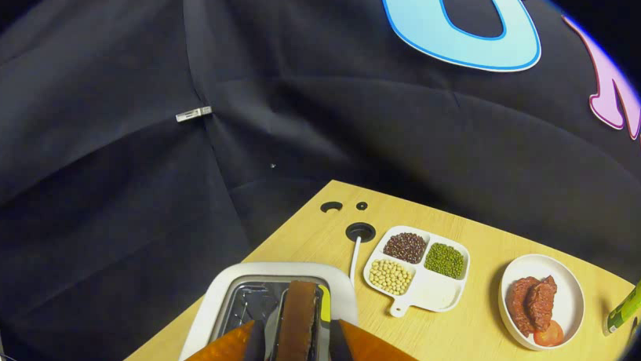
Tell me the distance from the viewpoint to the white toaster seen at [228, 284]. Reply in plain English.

The depth of the white toaster seen at [228, 284] is 181 millimetres.

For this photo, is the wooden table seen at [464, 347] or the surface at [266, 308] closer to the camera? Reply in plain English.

Comparing the wooden table seen at [464, 347] with the surface at [266, 308], the nearer to the camera is the surface at [266, 308].

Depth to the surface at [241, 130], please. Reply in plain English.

The estimated depth of the surface at [241, 130] from the camera is 710 millimetres.

